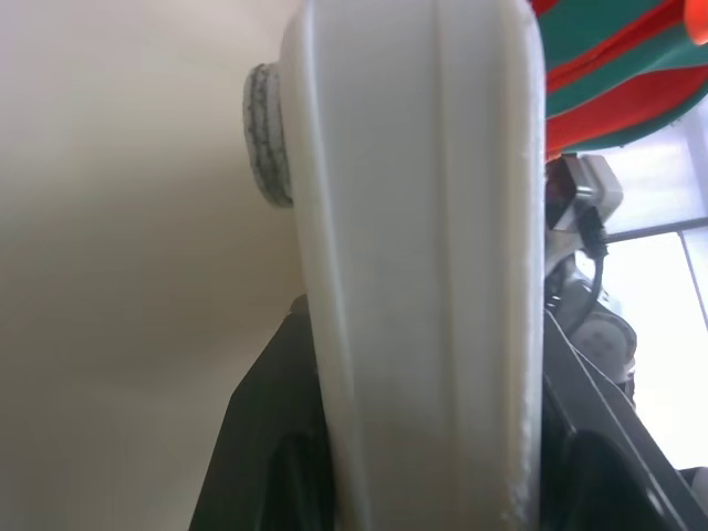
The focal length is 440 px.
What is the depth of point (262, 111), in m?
0.063
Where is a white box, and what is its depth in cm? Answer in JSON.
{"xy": [426, 277], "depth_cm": 5.6}
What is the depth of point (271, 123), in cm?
6.2
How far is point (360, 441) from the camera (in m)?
0.058
